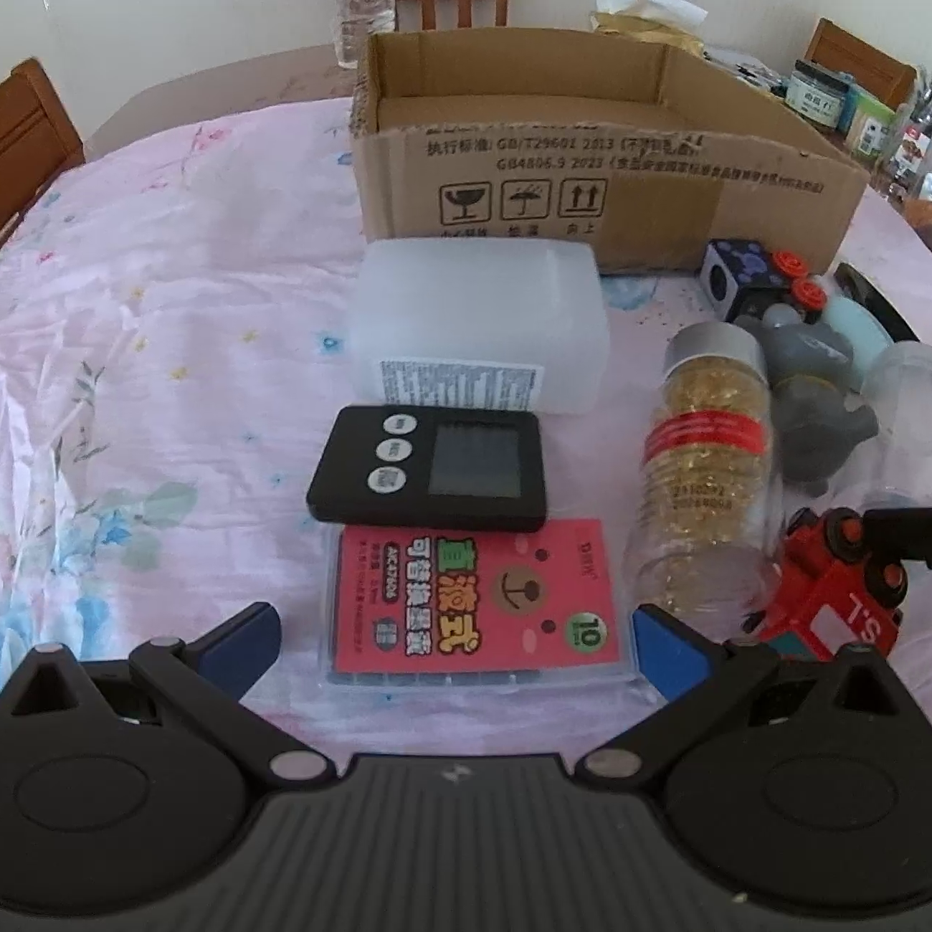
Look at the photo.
Input: For a two-finger grasp, how wide is the frosted white container at <495, 325>? Roughly is fine.
Output: Probably around 8cm.
Input: What's the real length of the black timer at <391, 467>, longest dimension? Roughly is fine.
Output: About 7cm.
